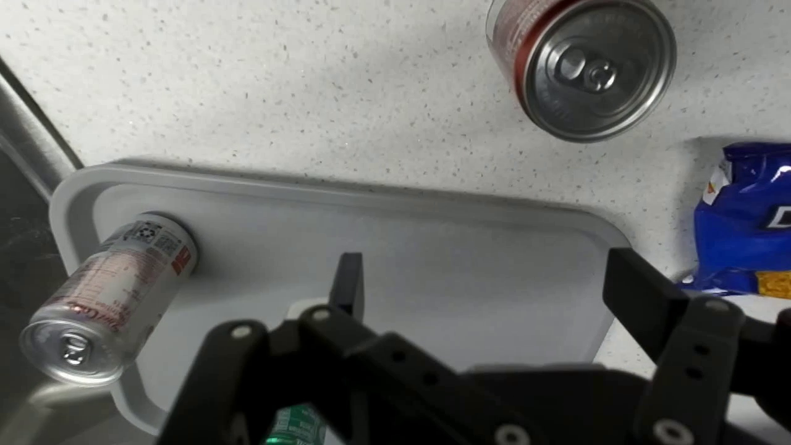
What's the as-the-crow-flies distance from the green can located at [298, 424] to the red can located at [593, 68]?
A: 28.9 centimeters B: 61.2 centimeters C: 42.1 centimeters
A: 28.9 centimeters

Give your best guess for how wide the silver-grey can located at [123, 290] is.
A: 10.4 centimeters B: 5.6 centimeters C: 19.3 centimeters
B: 5.6 centimeters

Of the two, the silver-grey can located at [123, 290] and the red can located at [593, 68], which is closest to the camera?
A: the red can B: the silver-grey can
A: the red can

